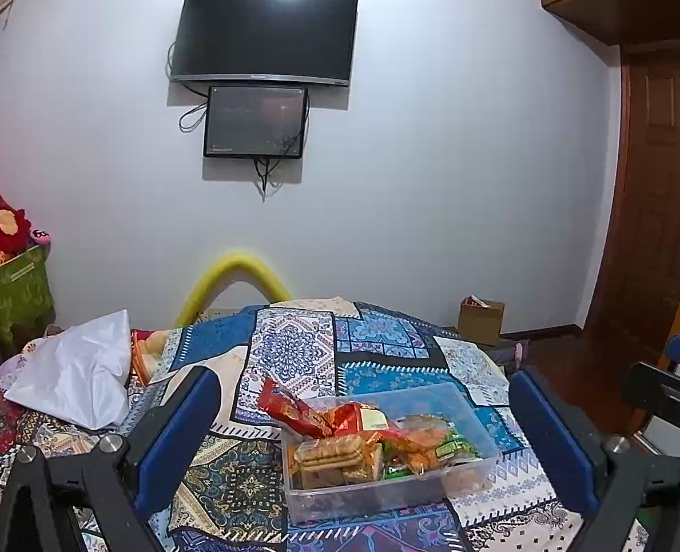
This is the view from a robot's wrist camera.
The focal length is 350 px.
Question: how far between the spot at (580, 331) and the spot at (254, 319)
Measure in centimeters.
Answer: ~223.2 centimeters.

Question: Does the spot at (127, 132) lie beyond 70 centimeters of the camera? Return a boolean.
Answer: True

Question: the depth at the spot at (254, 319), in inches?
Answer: ~29.6 inches.

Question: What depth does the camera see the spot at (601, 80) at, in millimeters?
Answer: ~1491 millimeters.

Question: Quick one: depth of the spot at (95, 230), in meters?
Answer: ~1.284 meters.

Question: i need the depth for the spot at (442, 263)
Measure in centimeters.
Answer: ~166.8 centimeters.

